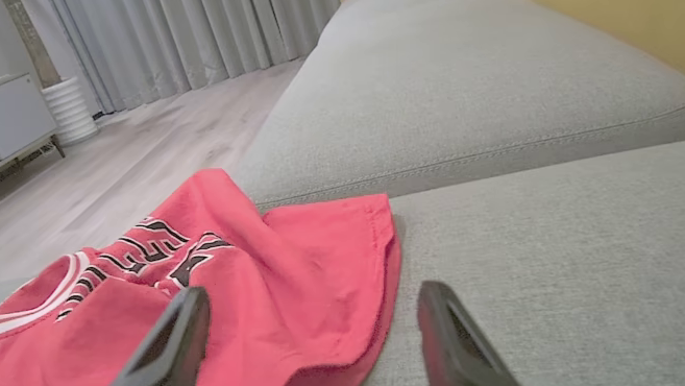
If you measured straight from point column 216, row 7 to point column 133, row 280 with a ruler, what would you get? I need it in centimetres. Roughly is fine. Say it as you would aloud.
Three hundred fifty centimetres.
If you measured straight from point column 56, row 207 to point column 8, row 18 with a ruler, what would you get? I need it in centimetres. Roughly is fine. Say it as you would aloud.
One hundred eighty centimetres.
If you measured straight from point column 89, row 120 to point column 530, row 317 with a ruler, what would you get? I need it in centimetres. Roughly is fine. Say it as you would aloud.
Three hundred forty centimetres.
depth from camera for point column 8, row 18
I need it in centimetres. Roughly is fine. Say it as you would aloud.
Three hundred thirteen centimetres.
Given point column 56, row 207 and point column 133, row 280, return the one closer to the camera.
Point column 133, row 280.
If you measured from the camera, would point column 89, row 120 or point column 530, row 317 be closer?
Point column 530, row 317.
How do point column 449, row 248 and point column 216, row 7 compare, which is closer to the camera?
Point column 449, row 248.
